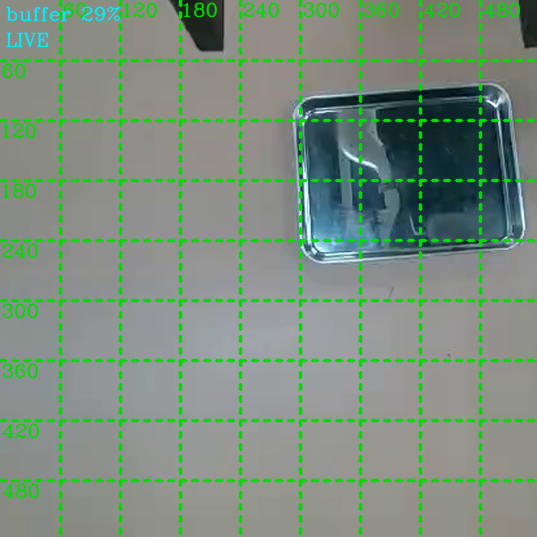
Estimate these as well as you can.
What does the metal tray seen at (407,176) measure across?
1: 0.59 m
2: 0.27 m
2: 0.27 m
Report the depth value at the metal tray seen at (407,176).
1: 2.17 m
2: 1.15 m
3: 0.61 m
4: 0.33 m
3: 0.61 m
